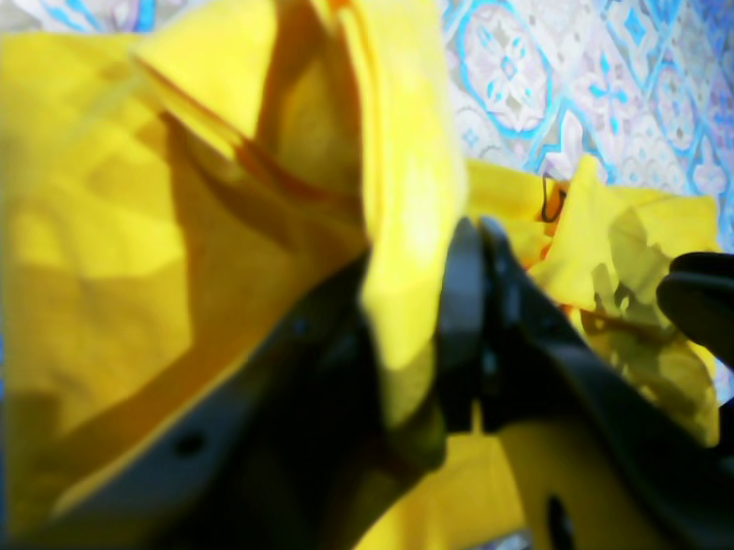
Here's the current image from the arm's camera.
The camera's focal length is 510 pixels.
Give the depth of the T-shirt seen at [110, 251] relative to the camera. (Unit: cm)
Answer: 17.9 centimeters
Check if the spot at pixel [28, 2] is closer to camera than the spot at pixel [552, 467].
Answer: nope
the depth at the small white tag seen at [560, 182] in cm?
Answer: no small white tag in this image
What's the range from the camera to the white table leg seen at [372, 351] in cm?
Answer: no white table leg in view
